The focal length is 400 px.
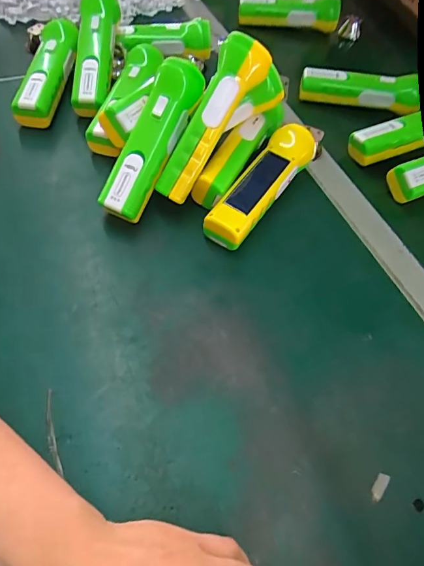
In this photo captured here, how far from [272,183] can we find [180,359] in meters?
0.20

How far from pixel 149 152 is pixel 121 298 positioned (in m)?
0.15

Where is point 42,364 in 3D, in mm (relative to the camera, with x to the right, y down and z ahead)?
(-138, 66, 324)

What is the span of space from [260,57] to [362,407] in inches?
12.86

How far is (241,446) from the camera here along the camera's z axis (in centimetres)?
30.8

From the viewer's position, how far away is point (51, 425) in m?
0.30

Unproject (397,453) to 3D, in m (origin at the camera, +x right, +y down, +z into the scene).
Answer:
(0.144, 0.132, 0.317)

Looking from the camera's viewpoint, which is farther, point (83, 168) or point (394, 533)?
point (83, 168)

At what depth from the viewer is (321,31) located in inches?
27.13

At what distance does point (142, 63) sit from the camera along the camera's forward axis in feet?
1.63

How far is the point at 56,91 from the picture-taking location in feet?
1.57

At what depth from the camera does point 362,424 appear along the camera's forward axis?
32.6 cm

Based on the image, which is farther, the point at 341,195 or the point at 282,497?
the point at 341,195

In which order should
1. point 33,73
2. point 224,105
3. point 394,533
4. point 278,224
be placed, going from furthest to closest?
point 33,73
point 278,224
point 224,105
point 394,533

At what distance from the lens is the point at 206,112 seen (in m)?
0.38

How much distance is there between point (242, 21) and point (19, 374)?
647 millimetres

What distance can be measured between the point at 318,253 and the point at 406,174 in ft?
0.49

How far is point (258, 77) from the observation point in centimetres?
39.7

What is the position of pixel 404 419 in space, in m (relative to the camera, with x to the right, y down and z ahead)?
(0.156, 0.110, 0.331)

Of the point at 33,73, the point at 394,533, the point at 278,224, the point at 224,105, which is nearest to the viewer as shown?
the point at 394,533

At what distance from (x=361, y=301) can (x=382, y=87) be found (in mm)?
339

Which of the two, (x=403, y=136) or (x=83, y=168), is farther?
(x=403, y=136)

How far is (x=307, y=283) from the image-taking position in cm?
39.7
